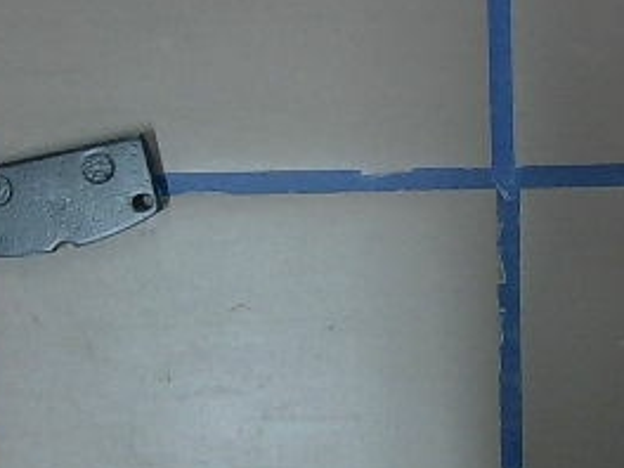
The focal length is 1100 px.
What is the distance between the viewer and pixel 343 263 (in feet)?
1.587

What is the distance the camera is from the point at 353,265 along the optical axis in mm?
484

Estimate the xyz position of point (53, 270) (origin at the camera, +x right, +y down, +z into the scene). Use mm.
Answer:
(-113, 16, 498)

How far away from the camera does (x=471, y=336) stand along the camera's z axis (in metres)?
0.480

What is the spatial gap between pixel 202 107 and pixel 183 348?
0.107m

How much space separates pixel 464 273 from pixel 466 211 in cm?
2.7

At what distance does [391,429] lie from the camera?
0.487 m

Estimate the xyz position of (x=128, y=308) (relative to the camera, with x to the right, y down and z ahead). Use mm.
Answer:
(-80, 33, 495)

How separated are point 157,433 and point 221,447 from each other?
2.9cm

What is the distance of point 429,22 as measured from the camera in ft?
1.550

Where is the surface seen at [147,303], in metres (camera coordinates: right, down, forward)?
(-0.072, 0.031, 0.494)

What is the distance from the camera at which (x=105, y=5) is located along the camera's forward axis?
1.597 feet

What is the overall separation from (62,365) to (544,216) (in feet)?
0.733

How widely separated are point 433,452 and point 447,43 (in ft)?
0.593

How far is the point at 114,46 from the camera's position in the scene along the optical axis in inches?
19.20

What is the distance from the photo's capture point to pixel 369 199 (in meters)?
0.481

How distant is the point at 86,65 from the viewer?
49.0 cm

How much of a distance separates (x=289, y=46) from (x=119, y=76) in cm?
7.5
